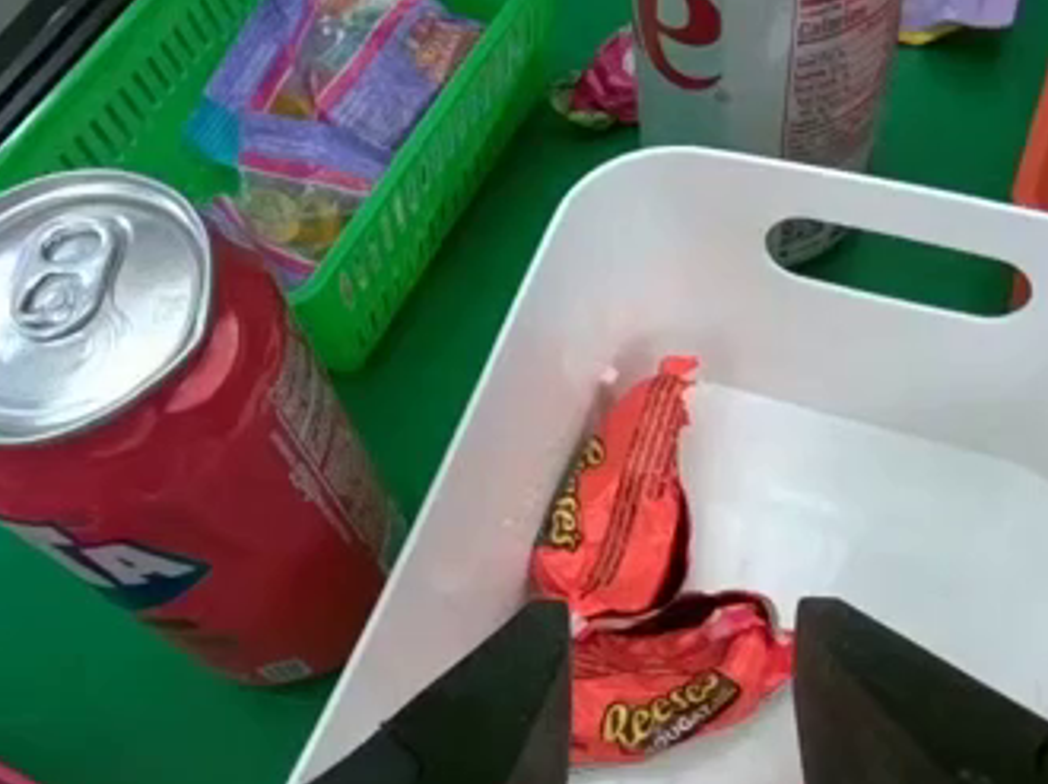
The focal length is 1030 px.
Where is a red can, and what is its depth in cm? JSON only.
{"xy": [109, 379], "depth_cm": 15.9}
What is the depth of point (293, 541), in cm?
20.2
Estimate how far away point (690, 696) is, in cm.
21.8
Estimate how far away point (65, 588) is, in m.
0.281
